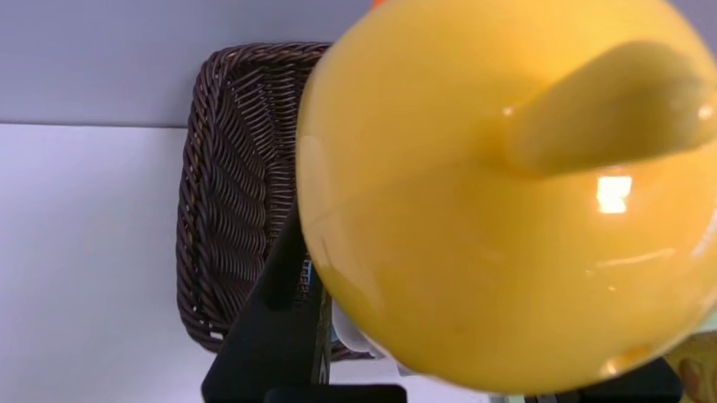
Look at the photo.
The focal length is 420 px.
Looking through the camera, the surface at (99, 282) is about 32.0 centimetres away.
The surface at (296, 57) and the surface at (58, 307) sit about 24.6 centimetres from each other.
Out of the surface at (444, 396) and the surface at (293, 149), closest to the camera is the surface at (444, 396).
